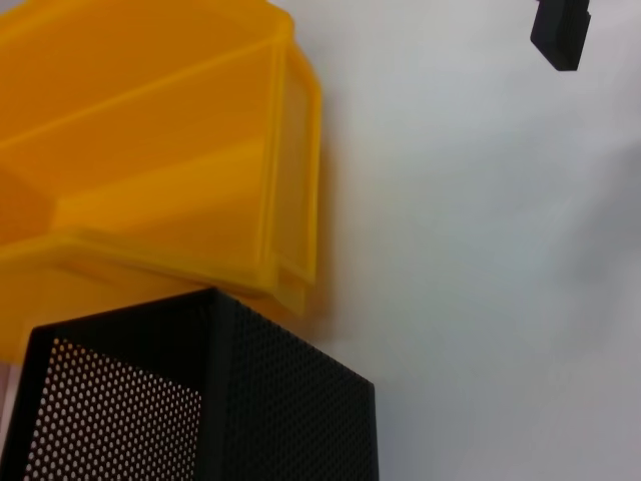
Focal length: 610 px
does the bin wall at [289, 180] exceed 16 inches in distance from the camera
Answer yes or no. No.
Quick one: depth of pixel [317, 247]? Around 11.5 inches.
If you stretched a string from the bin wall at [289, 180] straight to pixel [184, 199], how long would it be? Around 4.5 inches.
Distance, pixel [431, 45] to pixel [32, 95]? Around 8.2 inches.
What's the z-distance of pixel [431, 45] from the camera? Around 12.4 inches.
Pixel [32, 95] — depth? Around 12.7 inches.
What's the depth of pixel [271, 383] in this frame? Around 6.8 inches.
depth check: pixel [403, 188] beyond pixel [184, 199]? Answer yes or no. No.
